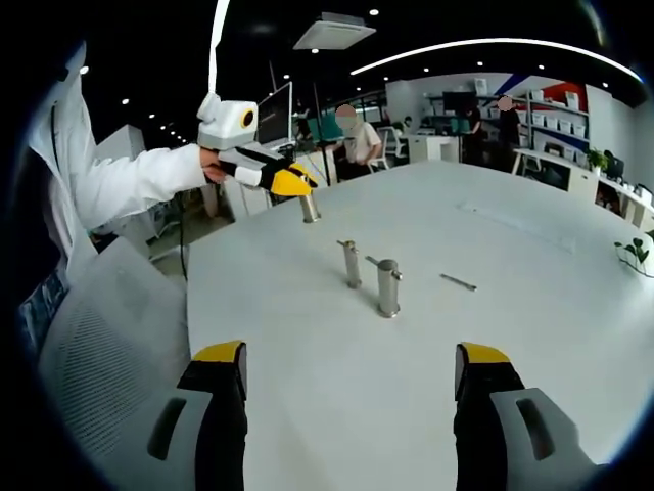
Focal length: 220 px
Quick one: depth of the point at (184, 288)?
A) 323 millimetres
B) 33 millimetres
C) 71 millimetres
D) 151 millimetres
A
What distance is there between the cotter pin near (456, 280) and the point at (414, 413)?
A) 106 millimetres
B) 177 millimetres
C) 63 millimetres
B
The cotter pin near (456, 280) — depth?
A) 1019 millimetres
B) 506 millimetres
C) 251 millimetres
C
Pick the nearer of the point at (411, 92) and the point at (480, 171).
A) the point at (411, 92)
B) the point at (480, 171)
B
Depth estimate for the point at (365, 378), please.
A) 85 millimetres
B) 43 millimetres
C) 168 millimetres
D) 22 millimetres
C
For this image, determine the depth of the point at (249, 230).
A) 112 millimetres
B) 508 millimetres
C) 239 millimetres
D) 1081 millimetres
B
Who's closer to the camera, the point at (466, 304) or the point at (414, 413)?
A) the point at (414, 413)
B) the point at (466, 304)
A
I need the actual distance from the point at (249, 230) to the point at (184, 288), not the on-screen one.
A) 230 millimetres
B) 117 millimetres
A
